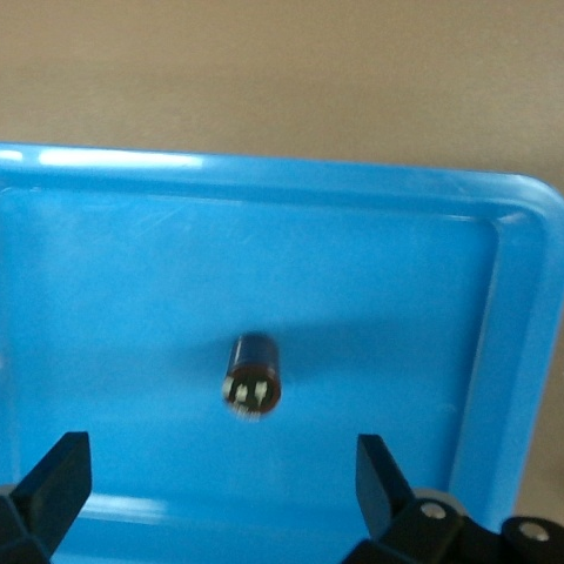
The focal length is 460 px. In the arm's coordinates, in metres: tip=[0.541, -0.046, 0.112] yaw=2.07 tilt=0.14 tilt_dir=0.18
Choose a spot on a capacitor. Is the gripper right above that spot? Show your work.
Capacitor: pixel (253, 376)
Spot straight below the gripper: (236, 384)
Error right in the image ≈ 0.009 m
Error up in the image ≈ 0.003 m
Image right, in the arm's axes = (cos(yaw), sin(yaw)) = (cos(2.07), sin(2.07)) = (-0.479, 0.878)
Image up, in the arm's axes = (-sin(yaw), cos(yaw)) = (-0.878, -0.479)
Move = error right * image right + error up * image up = 0.009 * (-0.479, 0.878) + 0.003 * (-0.878, -0.479) = (-0.007, 0.006) m
Target = tip + move = (0.541, -0.046) + (-0.007, 0.006) = (0.534, -0.040) m
Length of the move = sqrt((-0.007)^2 + 0.006^2) = 0.009 m
Lined up (within 0.02 m)? 0.009 < 0.02, so yes
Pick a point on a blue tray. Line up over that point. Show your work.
Blue tray: pixel (223, 175)
Spot straight below the gripper: (236, 384)
Error right in the image ≈ -0.004 m
Error up in the image ≈ 0.100 m
Image right, in the arm's axes = (cos(yaw), sin(yaw)) = (cos(2.07), sin(2.07)) = (-0.479, 0.878)
Image up, in the arm's axes = (-sin(yaw), cos(yaw)) = (-0.878, -0.479)
Move = error right * image right + error up * image up = -0.004 * (-0.479, 0.878) + 0.100 * (-0.878, -0.479) = (-0.086, -0.051) m
Target = tip + move = (0.541, -0.046) + (-0.086, -0.051) = (0.455, -0.097) m
Length of the move = sqrt((-0.086)^2 + (-0.051)^2) = 0.100 m
Already lined up (within 0.02 m)? 0.100 >= 0.02, so no
